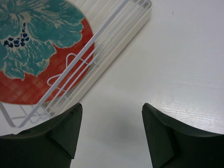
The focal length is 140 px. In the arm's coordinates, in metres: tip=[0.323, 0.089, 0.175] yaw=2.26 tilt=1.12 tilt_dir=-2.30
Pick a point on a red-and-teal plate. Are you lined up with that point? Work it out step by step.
Red-and-teal plate: pixel (34, 52)
Spot straight below the gripper: (136, 113)
Gap right in the image ≈ -0.154 m
Gap up in the image ≈ 0.104 m
Image right, in the arm's axes = (cos(yaw), sin(yaw)) = (cos(2.26), sin(2.26)) = (-0.636, 0.772)
Image up, in the arm's axes = (-sin(yaw), cos(yaw)) = (-0.772, -0.636)
Move = gap right × image right + gap up × image up = -0.154 × (-0.636, 0.772) + 0.104 × (-0.772, -0.636) = (0.018, -0.185) m
Target = tip + move = (0.323, 0.089) + (0.018, -0.185) = (0.341, -0.096) m
Distance to move = √(0.018² + (-0.185)²) = 0.186 m
Lined up (within 0.02 m)? 0.186 ≥ 0.02, so no
